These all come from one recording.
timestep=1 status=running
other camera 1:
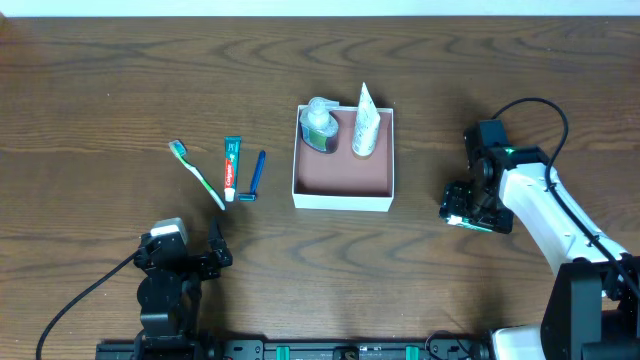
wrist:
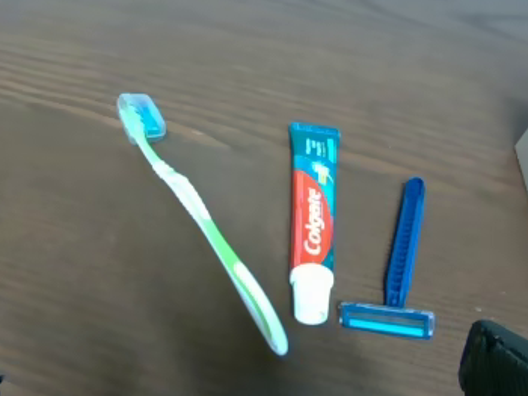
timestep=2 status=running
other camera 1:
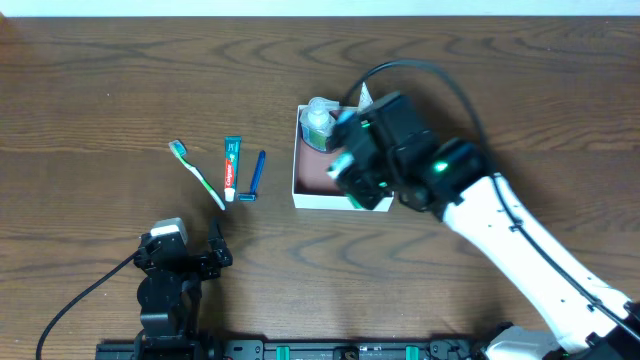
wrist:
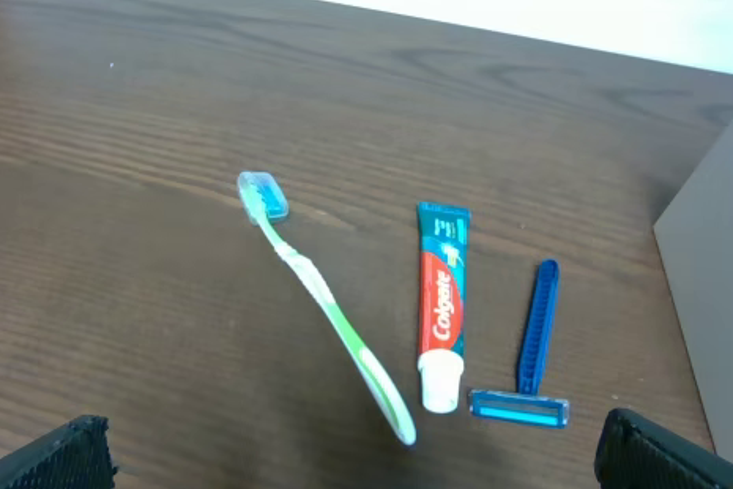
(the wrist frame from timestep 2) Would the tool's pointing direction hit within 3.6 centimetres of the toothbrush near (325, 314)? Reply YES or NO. NO.
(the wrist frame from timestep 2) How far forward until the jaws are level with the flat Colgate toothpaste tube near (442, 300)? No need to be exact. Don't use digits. Sixteen centimetres.
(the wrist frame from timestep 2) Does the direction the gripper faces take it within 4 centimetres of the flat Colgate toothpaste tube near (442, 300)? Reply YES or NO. NO.
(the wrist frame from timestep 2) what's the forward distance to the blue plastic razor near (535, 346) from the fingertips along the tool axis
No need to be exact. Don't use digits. Fifteen centimetres.
